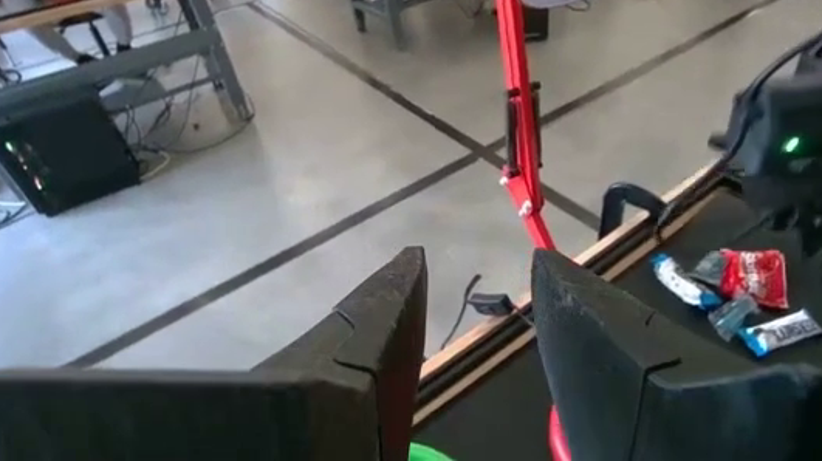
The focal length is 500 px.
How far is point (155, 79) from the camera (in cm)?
295.0
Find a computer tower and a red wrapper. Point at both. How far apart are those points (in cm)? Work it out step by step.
Computer tower: at (54, 141), depth ≈ 237.1 cm
Red wrapper: at (753, 268), depth ≈ 61.4 cm
Offset across the image ≈ 224.4 cm
Depth offset = 237.1 − 61.4 = 175.7 cm
Distance = √(offset across the image² + depth offset²) = √(224.4² + 175.7²) = 285.0 cm
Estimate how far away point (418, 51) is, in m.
3.557
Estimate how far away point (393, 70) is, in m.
3.374
